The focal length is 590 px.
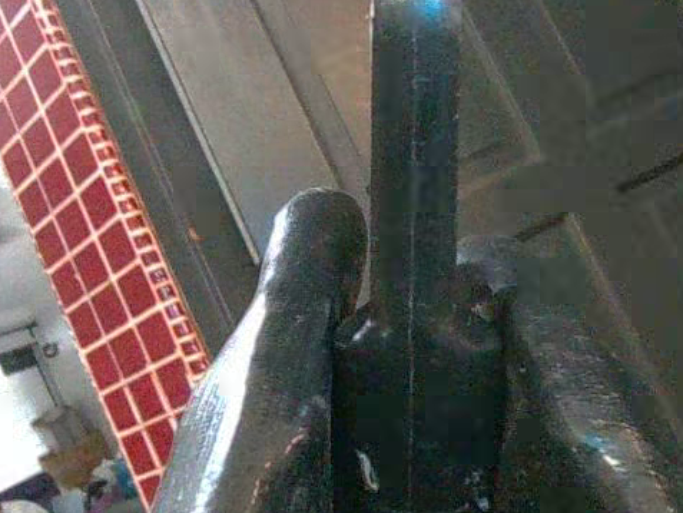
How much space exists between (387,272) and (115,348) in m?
0.66

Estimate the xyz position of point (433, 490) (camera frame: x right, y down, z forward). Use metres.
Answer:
(0.011, 0.028, 0.070)

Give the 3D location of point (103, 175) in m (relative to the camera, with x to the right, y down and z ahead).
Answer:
(-0.260, -0.089, 0.643)

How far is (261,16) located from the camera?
755 millimetres

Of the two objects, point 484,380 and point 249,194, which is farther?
point 249,194

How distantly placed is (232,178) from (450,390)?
2.167ft

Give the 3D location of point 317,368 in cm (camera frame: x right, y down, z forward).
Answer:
(-0.3, 1.2, 6.3)

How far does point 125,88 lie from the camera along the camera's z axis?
692 millimetres

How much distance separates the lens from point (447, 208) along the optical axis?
0.07 meters

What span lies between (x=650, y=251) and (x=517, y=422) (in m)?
0.76

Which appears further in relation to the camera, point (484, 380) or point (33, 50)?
point (33, 50)

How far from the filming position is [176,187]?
68.2 centimetres

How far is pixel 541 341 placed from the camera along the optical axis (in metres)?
0.07

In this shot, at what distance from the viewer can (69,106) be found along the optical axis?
656mm

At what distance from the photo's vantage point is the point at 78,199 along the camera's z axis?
26.25 inches

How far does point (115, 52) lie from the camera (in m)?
0.71

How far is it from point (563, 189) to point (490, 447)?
2.351 feet

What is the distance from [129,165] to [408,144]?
2.125 ft

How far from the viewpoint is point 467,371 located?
0.219ft

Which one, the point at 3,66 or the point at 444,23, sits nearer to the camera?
the point at 444,23

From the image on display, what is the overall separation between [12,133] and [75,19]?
0.521ft
